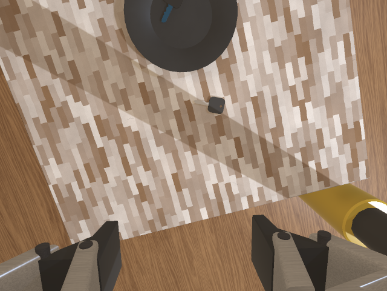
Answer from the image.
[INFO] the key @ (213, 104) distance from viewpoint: 38 centimeters
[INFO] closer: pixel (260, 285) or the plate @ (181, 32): the plate @ (181, 32)
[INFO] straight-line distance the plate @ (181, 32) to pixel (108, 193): 28 centimeters
